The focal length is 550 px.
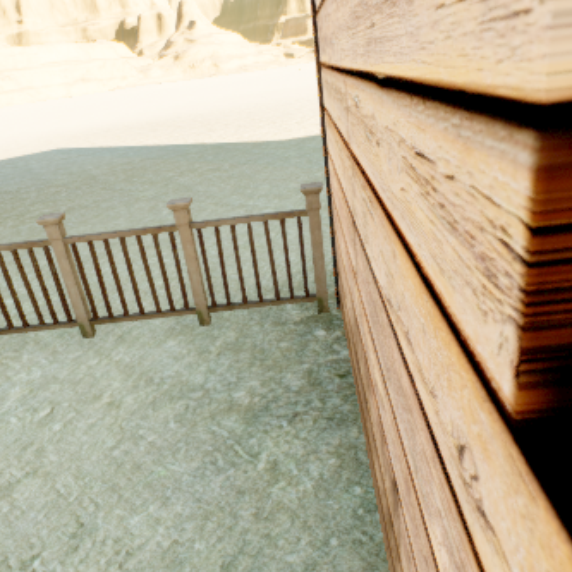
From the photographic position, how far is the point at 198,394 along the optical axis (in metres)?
3.60

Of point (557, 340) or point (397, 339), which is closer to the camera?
point (557, 340)

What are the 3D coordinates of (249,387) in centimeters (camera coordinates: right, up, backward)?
(-24, -69, -360)

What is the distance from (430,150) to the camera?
0.79 m

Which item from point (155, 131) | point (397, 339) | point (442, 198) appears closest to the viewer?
point (442, 198)

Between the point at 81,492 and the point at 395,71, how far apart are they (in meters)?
2.65

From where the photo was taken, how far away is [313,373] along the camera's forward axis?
366cm

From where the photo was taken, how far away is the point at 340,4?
1968 millimetres

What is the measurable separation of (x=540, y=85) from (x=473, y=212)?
7.8 inches

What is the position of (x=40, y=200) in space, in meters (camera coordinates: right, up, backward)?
(-4.79, 1.60, -11.19)

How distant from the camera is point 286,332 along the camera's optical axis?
431 centimetres

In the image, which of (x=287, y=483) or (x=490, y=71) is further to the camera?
(x=287, y=483)

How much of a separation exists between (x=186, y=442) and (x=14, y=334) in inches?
105

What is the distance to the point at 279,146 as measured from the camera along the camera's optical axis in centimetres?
1405

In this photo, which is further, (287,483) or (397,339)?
(287,483)

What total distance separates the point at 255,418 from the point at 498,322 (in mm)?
2852

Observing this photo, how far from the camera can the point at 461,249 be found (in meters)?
0.66

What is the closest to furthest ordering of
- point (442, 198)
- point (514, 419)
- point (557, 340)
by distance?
point (557, 340)
point (514, 419)
point (442, 198)

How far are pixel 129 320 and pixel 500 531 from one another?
14.2 ft

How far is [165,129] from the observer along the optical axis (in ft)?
73.0

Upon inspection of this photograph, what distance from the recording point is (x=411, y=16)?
0.85 m

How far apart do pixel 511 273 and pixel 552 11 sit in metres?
0.20

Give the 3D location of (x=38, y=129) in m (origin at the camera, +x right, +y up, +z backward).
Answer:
(-13.44, 8.26, -31.69)
